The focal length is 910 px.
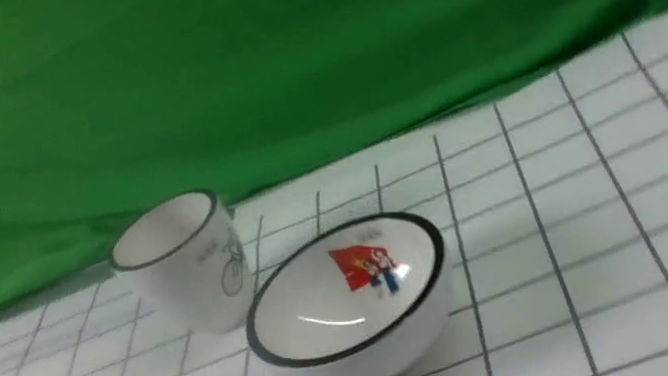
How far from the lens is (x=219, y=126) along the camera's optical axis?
70.7 centimetres

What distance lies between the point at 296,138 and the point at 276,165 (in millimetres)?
27

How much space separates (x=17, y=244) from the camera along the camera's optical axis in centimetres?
76.9

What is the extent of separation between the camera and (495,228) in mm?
532

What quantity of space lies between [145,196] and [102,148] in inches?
1.93

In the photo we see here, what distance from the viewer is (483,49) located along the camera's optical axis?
26.02 inches

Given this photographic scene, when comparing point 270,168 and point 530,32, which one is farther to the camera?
point 270,168

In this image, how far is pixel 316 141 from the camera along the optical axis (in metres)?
0.700

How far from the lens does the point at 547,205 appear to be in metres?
0.527

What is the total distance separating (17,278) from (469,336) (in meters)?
0.440

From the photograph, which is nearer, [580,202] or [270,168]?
[580,202]

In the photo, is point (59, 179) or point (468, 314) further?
point (59, 179)

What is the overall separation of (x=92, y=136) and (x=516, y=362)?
41.3cm

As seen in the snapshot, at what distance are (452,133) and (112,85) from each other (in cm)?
25.8

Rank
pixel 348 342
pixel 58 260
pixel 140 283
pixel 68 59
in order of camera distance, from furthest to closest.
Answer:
1. pixel 58 260
2. pixel 68 59
3. pixel 140 283
4. pixel 348 342

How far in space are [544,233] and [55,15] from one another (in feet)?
1.276

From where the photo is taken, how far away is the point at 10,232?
0.764 m

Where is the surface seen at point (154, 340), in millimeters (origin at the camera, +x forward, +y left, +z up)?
(611, 119, -102)

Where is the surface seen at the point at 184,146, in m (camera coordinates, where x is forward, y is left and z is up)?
(0.717, 0.116, 0.032)

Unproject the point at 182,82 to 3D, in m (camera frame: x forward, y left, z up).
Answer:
(0.692, 0.113, 0.079)

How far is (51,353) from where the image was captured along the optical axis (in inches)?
26.14

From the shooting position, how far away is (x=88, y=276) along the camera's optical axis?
0.739 meters

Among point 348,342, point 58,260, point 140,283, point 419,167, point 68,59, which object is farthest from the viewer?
point 58,260
